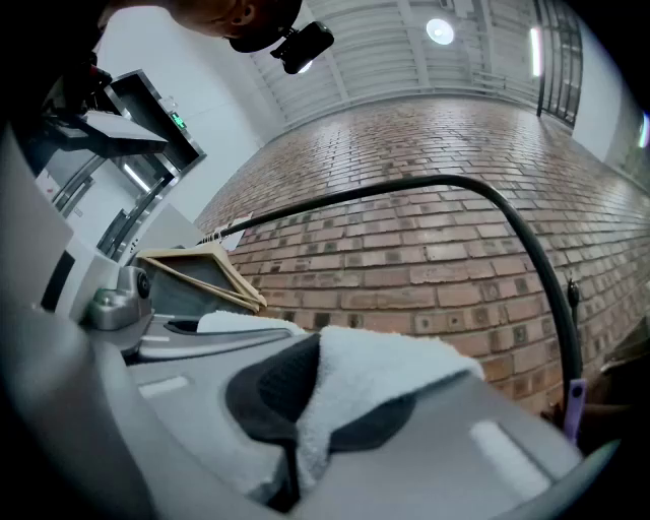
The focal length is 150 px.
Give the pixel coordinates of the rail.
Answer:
[446, 181]

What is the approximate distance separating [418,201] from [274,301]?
619mm

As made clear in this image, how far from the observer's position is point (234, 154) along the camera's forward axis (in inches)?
89.85

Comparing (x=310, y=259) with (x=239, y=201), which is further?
(x=239, y=201)

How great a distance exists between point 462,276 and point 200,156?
10.362 ft

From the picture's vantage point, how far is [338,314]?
15.49 inches

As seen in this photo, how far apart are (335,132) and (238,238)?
59.69 inches

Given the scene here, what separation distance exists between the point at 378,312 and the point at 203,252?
0.572 m

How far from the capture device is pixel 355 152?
895 mm

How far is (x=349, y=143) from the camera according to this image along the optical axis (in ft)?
3.412

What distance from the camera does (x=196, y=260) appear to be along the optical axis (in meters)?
0.431

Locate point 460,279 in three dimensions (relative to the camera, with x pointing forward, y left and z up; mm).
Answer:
(317, -341, -50)

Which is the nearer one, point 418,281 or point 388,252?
point 418,281

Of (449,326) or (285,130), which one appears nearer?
(449,326)

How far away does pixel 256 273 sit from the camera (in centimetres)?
59.7

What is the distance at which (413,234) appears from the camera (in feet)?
1.420

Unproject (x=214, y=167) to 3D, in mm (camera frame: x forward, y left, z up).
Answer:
(1974, 1851, 1542)

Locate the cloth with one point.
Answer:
(361,391)

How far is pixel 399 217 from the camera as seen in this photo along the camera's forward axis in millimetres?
484
